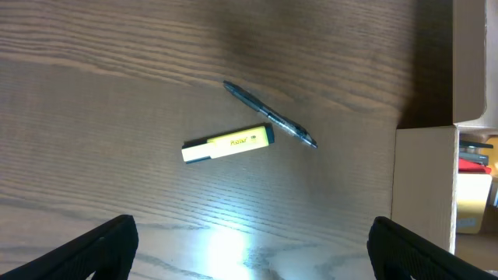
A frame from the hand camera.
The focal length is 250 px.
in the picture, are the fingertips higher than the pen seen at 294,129 No.
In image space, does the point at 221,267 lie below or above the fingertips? Below.
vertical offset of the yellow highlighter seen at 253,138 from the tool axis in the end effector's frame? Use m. Down by 0.07 m.
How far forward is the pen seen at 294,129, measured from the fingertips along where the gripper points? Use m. About 0.23 m.
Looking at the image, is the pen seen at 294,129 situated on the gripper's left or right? Right.
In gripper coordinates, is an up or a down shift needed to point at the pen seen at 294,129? Down.
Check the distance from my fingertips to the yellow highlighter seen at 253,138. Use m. About 0.22 m.
